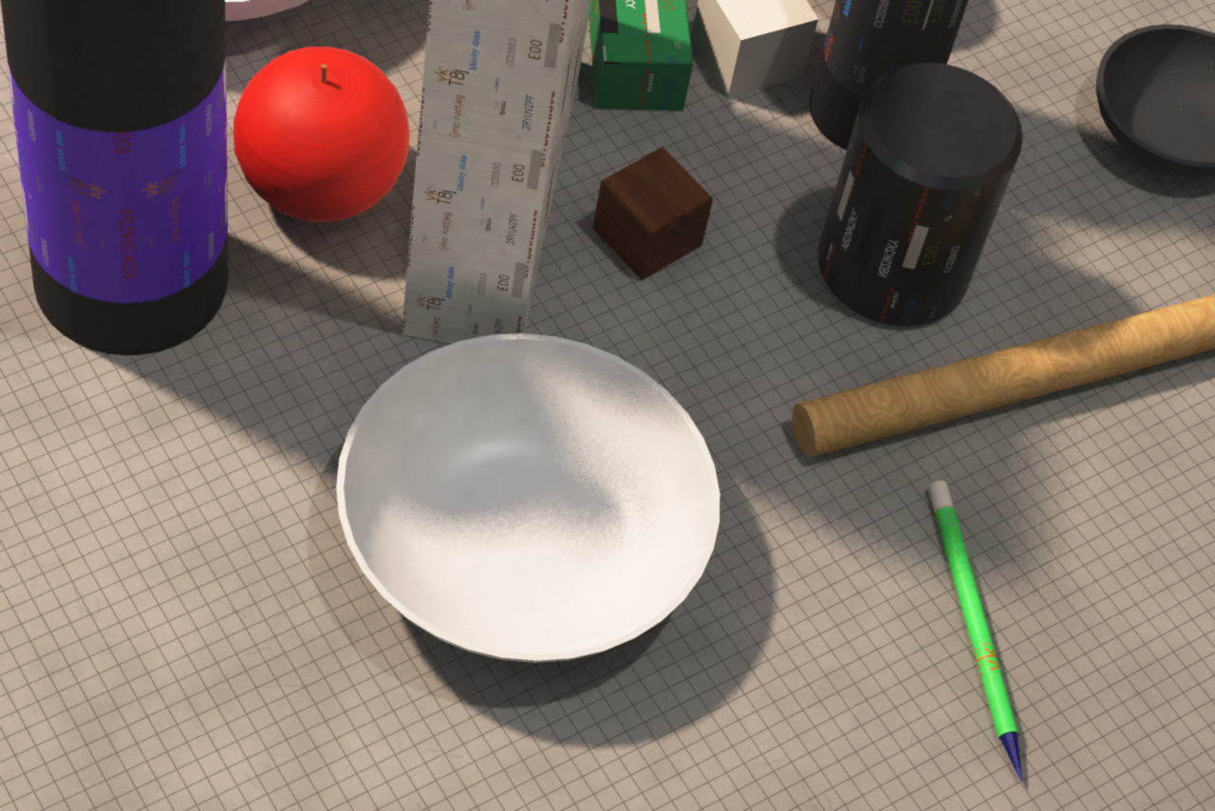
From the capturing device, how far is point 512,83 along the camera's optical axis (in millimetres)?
1026

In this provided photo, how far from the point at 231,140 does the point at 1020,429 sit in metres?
0.40

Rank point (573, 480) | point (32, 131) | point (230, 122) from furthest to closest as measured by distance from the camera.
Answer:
point (230, 122) > point (573, 480) > point (32, 131)

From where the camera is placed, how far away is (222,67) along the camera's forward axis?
3.446 feet

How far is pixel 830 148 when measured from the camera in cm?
127.0

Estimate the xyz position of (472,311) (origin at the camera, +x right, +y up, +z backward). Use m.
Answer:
(-0.061, 0.042, -1.154)

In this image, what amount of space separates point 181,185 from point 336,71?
123 mm

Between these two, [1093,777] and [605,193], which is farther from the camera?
[605,193]

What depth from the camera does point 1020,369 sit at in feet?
3.86

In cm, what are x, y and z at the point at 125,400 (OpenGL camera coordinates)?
(-21.4, 0.2, -114.1)

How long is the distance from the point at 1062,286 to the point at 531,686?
343mm

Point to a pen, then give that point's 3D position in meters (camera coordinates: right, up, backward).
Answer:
(976, 621), at (0.160, -0.094, -1.117)

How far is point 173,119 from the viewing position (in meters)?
1.03

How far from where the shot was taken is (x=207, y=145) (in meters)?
1.07

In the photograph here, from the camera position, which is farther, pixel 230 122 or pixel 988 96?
pixel 230 122

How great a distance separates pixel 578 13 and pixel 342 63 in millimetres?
139

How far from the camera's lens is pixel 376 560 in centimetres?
108.2

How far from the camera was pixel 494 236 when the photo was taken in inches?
43.62
